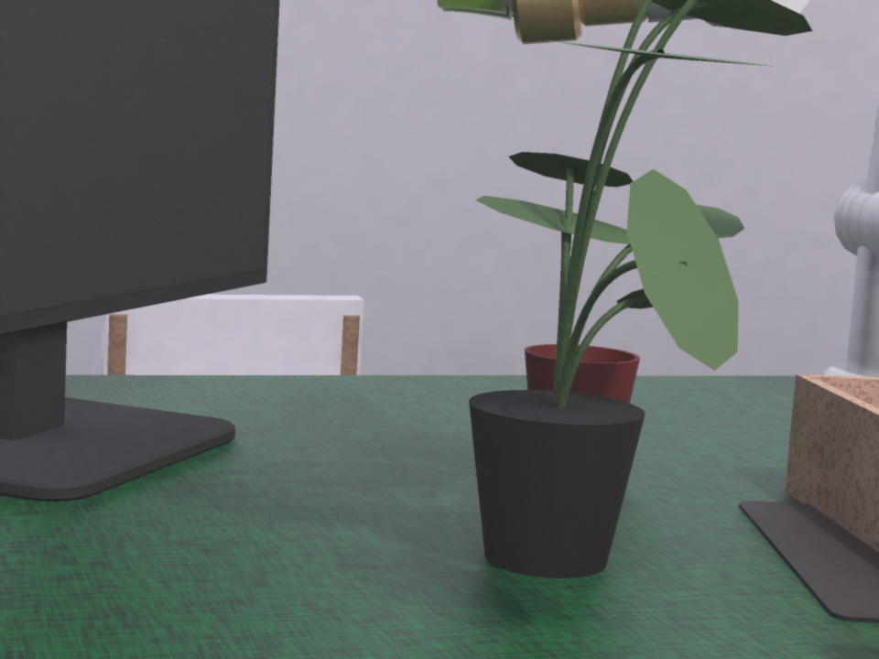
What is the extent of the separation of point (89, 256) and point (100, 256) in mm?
13

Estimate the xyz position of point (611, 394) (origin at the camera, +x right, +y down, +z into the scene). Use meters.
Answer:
(0.107, 0.041, 1.007)

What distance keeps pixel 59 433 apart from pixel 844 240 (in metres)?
0.65

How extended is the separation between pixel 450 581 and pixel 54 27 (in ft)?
1.38

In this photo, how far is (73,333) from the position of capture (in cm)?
348.5

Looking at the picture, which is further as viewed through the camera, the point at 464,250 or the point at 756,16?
the point at 464,250

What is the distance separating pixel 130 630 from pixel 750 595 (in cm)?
30.3

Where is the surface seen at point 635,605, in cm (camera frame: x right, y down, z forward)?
(9.3, 13.1, 76.2)

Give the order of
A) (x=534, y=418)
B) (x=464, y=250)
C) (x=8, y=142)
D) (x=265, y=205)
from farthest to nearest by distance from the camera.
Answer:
(x=464, y=250) → (x=265, y=205) → (x=8, y=142) → (x=534, y=418)

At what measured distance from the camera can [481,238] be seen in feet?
12.56

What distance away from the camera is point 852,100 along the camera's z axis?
164.54 inches

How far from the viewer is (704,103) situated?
400.9 cm

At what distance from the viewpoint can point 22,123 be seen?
0.94 meters

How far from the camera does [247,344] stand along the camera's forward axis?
8.387ft

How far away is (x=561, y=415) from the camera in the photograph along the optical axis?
795 millimetres

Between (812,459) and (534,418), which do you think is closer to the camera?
(534,418)

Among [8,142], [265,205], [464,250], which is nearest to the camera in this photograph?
[8,142]

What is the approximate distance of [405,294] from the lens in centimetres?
377.4

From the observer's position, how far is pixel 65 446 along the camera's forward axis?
3.194 feet

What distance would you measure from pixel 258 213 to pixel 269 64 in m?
0.12

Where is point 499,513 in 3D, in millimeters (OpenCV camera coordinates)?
(30, 91, 800)

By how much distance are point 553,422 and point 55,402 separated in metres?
0.38

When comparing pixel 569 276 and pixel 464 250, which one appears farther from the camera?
pixel 464 250
